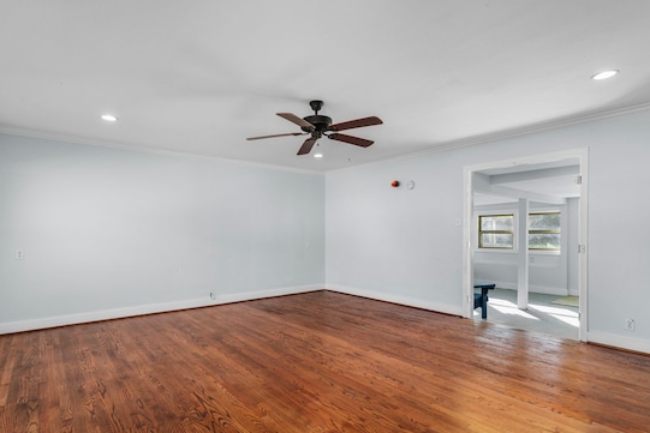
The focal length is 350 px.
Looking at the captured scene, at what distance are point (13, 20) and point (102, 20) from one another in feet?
1.71

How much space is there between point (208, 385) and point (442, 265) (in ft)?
12.5

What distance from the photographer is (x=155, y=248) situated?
17.3 ft

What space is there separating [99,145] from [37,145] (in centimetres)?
68

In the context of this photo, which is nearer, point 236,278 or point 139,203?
point 139,203

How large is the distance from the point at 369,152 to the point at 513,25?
3.52m

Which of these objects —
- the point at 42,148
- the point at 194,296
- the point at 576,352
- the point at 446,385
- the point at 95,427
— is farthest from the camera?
the point at 194,296

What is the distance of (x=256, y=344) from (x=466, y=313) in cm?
303

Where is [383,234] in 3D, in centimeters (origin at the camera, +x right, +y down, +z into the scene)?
(104, 33, 630)

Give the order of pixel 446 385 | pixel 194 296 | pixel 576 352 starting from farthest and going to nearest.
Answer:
1. pixel 194 296
2. pixel 576 352
3. pixel 446 385

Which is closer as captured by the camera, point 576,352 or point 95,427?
point 95,427

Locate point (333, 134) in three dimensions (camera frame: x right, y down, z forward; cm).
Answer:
(8, -83, 367)

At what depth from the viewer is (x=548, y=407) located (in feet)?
8.30

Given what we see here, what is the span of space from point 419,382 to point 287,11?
9.47ft

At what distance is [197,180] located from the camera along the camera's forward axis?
5.75 metres

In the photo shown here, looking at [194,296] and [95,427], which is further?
[194,296]

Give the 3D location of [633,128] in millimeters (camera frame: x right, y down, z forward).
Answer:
(3189, -900, 3794)

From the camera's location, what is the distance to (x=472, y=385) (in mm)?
2875

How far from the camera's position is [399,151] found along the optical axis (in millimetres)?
5670

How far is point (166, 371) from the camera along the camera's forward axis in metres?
3.11

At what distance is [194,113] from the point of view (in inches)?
149

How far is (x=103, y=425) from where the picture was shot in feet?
7.24

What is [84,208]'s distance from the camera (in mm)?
4710
